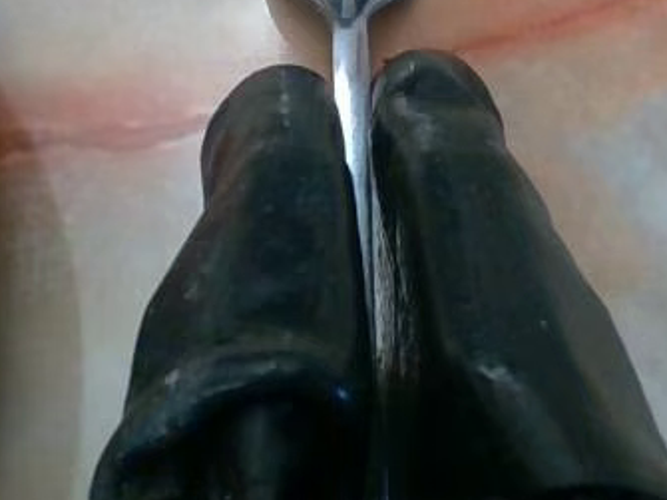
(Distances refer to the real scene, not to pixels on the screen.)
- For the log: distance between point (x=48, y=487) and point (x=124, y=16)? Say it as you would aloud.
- six centimetres
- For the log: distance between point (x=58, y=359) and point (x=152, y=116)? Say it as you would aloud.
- three centimetres
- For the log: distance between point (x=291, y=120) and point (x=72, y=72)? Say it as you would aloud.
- four centimetres
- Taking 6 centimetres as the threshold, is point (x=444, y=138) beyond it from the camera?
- yes
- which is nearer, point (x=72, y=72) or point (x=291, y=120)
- point (x=291, y=120)
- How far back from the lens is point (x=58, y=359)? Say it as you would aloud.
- nine centimetres
